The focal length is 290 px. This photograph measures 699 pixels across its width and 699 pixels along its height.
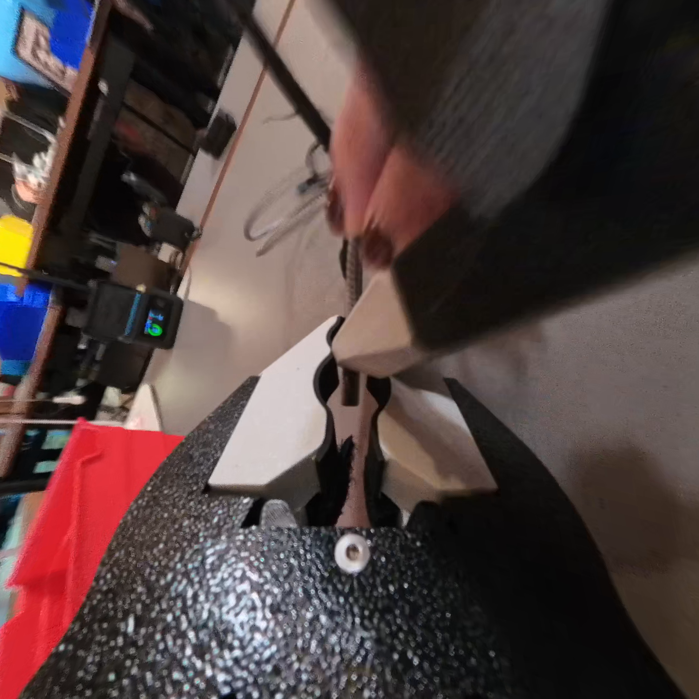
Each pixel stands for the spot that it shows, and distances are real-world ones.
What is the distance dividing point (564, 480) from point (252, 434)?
0.371ft

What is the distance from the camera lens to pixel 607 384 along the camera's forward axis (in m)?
0.106

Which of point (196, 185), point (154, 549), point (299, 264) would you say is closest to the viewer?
point (154, 549)

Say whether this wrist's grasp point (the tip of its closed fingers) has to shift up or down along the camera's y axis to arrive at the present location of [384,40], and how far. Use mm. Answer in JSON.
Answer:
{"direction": "up", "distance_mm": 22}

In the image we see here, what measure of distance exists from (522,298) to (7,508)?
8.715ft

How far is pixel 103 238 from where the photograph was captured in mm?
1569

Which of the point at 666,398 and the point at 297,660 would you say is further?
the point at 666,398

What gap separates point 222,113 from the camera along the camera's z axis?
412mm

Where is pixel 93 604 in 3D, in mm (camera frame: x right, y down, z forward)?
(-41, 41, 47)

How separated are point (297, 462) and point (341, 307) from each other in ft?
0.485

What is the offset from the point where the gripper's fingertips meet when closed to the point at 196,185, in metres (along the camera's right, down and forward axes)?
(-0.253, -0.256, 0.332)

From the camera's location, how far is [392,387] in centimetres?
9.1

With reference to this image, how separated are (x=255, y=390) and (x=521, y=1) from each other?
0.089 metres

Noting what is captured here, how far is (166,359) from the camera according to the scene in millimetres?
412

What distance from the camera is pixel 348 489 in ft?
0.553

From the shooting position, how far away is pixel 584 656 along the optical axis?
40 mm

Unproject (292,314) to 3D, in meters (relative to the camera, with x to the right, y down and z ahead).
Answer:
(-0.047, -0.028, 0.240)

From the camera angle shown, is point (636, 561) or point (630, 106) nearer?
point (630, 106)

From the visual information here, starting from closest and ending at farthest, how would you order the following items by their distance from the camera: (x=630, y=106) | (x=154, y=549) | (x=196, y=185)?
(x=630, y=106) < (x=154, y=549) < (x=196, y=185)

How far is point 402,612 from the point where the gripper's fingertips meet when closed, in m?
0.122

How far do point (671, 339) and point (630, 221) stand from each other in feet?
0.349

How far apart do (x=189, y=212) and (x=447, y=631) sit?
1.894 ft

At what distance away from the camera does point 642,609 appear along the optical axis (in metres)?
0.090

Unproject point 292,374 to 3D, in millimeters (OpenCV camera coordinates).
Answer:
(-19, 8, 95)

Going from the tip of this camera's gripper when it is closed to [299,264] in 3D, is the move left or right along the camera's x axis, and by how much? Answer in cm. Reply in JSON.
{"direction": "left", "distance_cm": 4.3}

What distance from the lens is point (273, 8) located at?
1.357 feet

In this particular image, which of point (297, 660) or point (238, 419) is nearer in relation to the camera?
point (297, 660)
